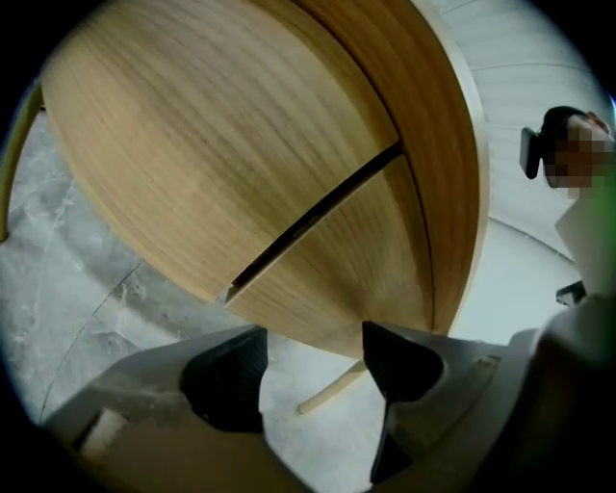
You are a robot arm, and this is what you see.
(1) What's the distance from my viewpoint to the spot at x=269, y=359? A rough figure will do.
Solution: 40 cm
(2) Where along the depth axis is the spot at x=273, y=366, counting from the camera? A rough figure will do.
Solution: 40 cm
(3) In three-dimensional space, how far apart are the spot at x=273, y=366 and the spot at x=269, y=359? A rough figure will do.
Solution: 3 cm
